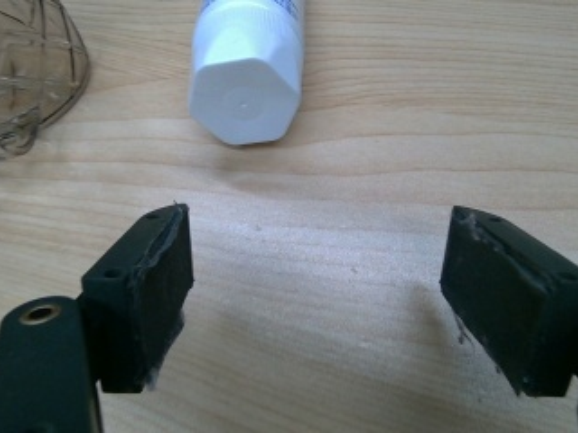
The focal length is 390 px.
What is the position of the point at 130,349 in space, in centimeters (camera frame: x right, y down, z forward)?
(-2.7, 2.3, 6.7)

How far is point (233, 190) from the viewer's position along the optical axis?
0.137m

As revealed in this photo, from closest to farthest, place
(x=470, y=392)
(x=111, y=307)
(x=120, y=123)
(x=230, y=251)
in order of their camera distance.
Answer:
(x=111, y=307)
(x=470, y=392)
(x=230, y=251)
(x=120, y=123)

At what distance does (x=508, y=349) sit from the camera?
0.074m

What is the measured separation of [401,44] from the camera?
0.166 m

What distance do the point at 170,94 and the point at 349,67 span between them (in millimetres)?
75

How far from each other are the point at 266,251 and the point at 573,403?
3.45 inches

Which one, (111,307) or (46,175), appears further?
(46,175)

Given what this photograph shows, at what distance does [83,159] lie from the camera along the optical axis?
14.9 centimetres

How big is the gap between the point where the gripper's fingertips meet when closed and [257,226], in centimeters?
2.5

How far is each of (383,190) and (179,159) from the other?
7.5 centimetres

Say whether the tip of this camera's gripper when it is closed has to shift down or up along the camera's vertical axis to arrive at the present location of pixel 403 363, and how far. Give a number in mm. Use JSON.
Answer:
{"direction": "down", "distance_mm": 34}

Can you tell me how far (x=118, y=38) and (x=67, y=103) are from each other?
0.147 ft

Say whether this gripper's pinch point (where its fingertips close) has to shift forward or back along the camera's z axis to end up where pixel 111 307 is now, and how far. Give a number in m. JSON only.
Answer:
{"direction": "back", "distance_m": 0.048}

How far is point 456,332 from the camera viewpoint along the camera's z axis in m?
0.110

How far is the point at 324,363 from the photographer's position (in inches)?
4.27

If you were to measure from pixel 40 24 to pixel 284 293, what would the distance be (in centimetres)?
13.0

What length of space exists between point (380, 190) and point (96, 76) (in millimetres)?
133

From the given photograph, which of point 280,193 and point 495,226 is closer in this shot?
point 495,226

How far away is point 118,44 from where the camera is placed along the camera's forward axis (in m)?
0.181

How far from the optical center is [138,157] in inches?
5.79

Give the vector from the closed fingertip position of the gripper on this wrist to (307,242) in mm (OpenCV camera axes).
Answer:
(-2, 2, 13)

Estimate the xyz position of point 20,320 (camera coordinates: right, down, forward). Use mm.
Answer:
(-42, 16, 60)

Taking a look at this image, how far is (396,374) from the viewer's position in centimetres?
10.6

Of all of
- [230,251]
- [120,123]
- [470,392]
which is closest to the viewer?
[470,392]

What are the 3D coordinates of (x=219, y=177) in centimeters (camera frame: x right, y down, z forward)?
(-2.5, -1.4, 14.0)
